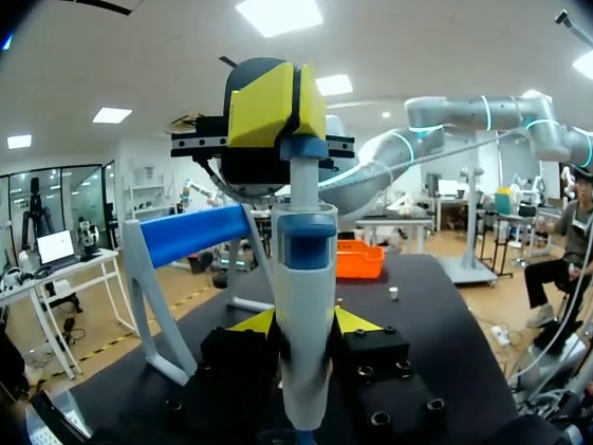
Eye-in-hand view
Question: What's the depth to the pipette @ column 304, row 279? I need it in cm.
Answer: 8.4 centimeters

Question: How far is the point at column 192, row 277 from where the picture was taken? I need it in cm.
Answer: 283.1 centimeters

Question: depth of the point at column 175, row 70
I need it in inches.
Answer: 74.6 inches

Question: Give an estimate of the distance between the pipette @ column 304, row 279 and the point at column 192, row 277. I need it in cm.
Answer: 319.2 centimeters

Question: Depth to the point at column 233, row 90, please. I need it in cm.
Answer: 14.6 centimeters

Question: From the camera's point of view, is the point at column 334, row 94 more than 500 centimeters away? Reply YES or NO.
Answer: NO

